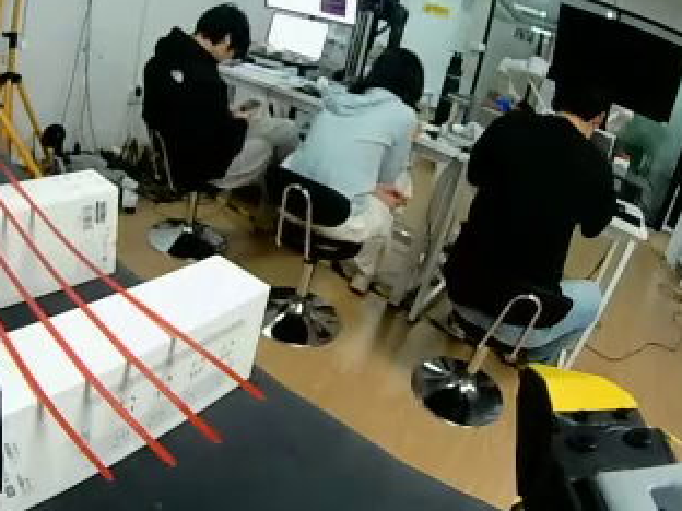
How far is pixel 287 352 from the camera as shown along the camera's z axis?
165.6cm

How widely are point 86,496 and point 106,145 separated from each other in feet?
9.57

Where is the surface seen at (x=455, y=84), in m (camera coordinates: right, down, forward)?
(1.318, -1.823, 4.735)

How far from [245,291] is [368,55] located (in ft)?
10.20

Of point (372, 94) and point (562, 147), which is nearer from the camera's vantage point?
point (562, 147)

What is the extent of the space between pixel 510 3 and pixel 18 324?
19.535 feet

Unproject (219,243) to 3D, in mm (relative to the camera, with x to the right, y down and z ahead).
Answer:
(-563, -51, 2103)

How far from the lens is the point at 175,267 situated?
1902mm

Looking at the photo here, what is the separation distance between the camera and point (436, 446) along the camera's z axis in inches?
55.99

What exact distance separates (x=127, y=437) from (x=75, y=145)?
2.66 m

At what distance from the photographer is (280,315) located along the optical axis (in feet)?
5.82

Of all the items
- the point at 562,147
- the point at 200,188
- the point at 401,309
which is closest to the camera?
the point at 562,147

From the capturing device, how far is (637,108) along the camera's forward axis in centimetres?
158.8

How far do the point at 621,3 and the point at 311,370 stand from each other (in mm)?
5439

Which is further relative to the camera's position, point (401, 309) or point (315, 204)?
point (401, 309)

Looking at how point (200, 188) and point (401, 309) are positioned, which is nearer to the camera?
point (200, 188)

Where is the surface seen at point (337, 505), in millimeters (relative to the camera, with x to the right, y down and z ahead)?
(6, 199, 328)

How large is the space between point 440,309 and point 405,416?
767mm

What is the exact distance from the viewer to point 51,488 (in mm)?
242

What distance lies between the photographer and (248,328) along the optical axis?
0.37m

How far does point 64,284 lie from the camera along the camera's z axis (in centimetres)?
29.2

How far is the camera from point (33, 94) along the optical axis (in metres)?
2.06

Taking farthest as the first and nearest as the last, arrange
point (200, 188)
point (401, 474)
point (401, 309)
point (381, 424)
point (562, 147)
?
1. point (401, 309)
2. point (200, 188)
3. point (381, 424)
4. point (562, 147)
5. point (401, 474)
